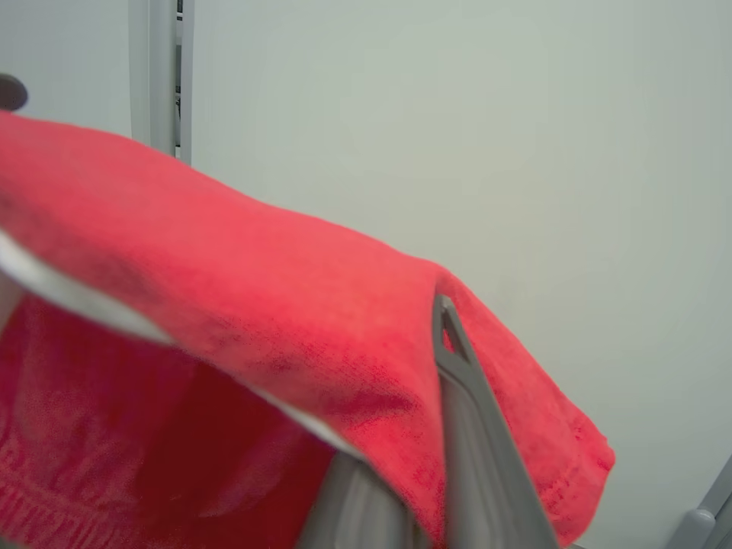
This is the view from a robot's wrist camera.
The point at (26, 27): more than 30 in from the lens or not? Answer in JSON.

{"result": false}

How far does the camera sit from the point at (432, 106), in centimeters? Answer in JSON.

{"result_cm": 49.8}

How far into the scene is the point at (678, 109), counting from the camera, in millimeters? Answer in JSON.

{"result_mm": 383}

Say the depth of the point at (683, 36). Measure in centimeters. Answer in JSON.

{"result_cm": 35.9}

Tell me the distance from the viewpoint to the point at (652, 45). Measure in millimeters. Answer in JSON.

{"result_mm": 374}

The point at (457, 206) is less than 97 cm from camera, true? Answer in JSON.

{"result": true}

